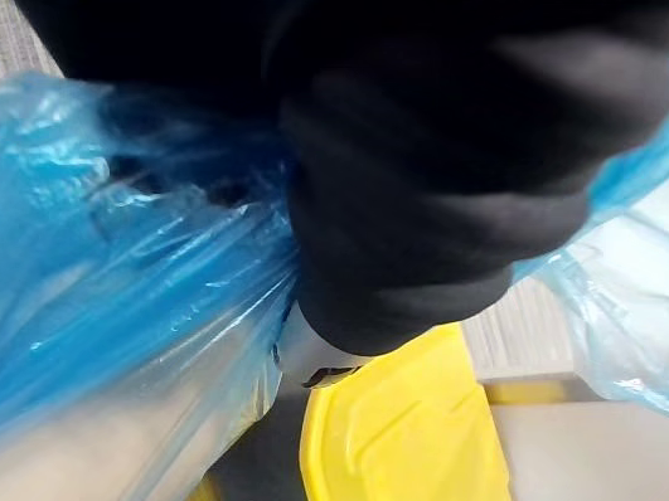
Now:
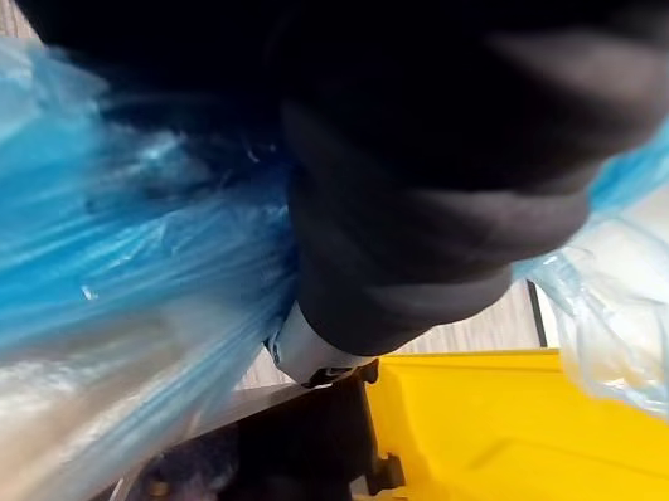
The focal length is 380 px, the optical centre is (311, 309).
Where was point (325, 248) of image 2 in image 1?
on the gripper
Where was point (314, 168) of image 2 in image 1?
on the gripper
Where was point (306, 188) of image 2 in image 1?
on the gripper
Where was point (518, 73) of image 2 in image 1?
on the gripper
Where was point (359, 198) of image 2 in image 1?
on the gripper
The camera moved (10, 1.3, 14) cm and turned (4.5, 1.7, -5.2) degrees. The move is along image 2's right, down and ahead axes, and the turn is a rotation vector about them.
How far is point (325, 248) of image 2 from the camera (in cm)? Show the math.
In image 1: it moves with the camera, so can't triangulate
Estimated depth ≈ 8.1 cm
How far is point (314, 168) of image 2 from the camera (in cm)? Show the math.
In image 1: it moves with the camera, so can't triangulate
Estimated depth ≈ 6.9 cm
